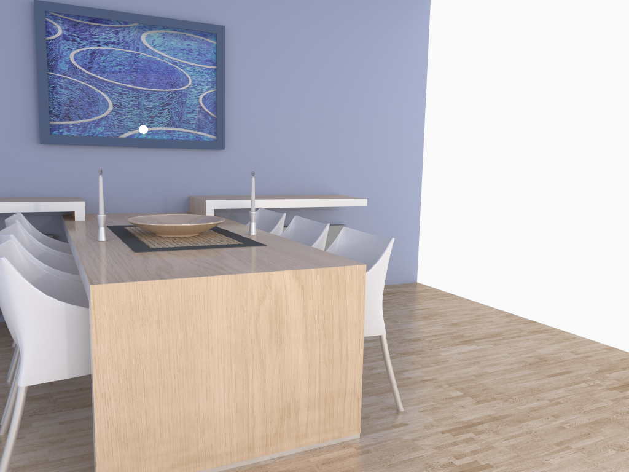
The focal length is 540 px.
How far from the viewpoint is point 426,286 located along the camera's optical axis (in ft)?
16.5

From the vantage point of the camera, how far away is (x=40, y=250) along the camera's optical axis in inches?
105

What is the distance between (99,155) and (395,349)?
95.0 inches

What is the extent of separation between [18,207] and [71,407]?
139 centimetres

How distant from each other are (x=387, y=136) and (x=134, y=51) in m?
2.22

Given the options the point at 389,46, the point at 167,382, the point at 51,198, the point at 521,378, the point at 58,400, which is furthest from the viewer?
the point at 389,46

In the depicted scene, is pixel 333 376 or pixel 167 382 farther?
pixel 333 376

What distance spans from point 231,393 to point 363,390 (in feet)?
3.10

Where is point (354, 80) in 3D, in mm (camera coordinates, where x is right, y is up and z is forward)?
(337, 1319, 4632)

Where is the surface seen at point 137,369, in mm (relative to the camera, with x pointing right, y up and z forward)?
(-579, -437, 1780)

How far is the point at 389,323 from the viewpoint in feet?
12.6

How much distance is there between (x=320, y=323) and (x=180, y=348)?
531mm

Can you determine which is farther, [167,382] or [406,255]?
[406,255]

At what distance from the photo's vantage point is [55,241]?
3.21 m

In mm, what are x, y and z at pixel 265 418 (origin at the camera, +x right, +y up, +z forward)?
(-183, -676, 2015)

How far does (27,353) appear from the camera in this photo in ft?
5.82

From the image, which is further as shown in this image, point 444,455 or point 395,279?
point 395,279

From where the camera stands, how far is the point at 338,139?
4639 millimetres

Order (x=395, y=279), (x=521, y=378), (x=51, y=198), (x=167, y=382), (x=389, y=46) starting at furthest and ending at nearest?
(x=395, y=279) → (x=389, y=46) → (x=51, y=198) → (x=521, y=378) → (x=167, y=382)

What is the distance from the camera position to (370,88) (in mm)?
4713

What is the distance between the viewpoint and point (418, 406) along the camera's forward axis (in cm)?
253

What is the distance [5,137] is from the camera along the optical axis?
354 cm

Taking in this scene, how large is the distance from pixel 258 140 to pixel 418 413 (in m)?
2.60
